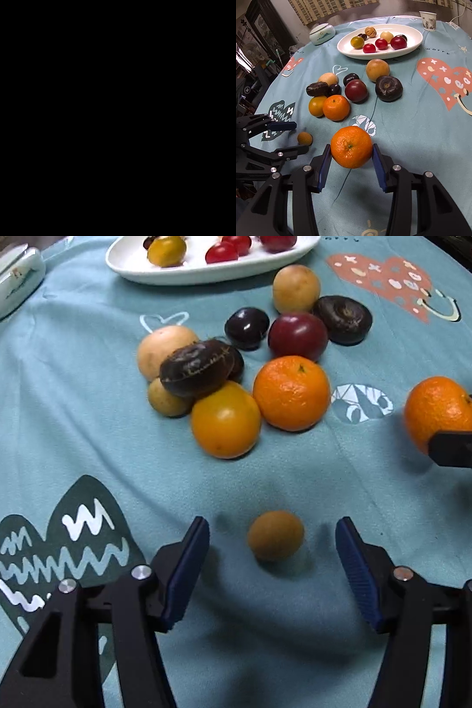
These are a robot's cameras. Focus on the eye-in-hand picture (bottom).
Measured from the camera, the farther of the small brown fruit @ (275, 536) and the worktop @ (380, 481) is the worktop.
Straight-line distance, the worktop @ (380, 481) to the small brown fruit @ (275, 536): 75 millimetres.
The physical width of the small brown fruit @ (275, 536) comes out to 27 millimetres.
